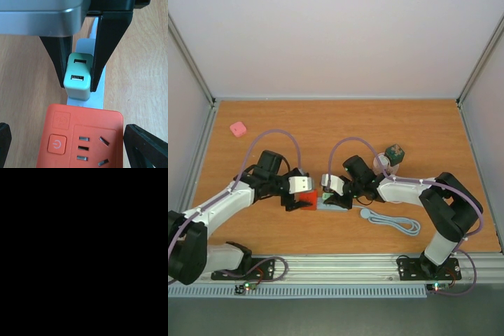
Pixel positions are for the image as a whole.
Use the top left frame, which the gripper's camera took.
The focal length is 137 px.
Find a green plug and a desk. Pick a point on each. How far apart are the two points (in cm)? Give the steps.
Green plug: at (77, 78), depth ≈ 13.2 cm
Desk: at (8, 88), depth ≈ 22.0 cm
Offset across the image ≈ 10.4 cm
Depth offset = 22.0 − 13.2 = 8.8 cm
Distance = √(offset across the image² + depth offset²) = √(10.4² + 8.8²) = 13.6 cm
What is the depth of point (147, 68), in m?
0.200
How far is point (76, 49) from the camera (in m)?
0.194
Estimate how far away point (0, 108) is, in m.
0.210
